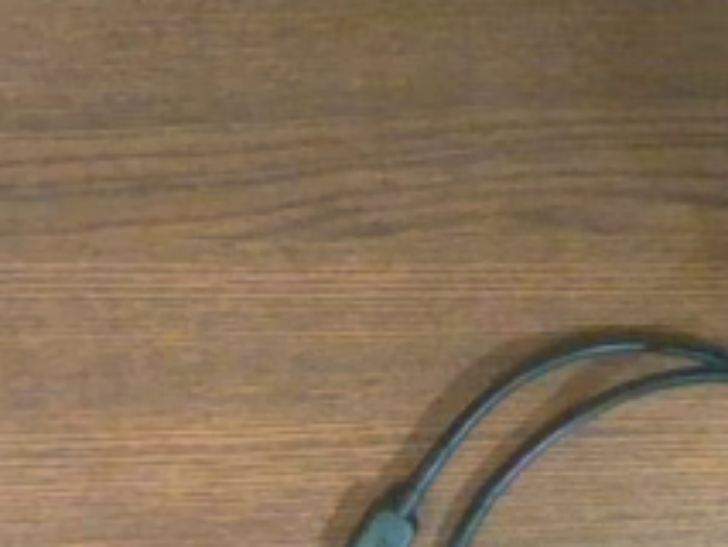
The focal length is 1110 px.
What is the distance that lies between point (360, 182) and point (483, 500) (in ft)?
0.34

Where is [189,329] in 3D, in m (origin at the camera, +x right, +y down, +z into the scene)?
(-0.050, 0.016, 0.337)

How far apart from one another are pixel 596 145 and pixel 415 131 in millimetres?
59

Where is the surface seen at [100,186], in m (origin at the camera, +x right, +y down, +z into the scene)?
(-0.076, -0.026, 0.343)

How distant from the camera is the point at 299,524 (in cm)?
32.9

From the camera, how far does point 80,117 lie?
34.6 cm

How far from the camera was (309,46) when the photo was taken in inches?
13.89

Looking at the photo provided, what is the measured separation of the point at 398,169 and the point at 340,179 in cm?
1.8

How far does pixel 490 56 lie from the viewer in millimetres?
355

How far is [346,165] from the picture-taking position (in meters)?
0.35

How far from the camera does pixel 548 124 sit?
352mm

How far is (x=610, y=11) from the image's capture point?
360mm

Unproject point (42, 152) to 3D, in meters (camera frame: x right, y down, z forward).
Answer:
(-0.093, -0.036, 0.343)

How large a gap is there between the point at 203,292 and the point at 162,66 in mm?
71

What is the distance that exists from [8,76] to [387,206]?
119 mm

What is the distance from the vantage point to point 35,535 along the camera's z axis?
0.33 meters

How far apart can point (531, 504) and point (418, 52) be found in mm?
145

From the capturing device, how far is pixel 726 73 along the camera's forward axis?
14.08 inches
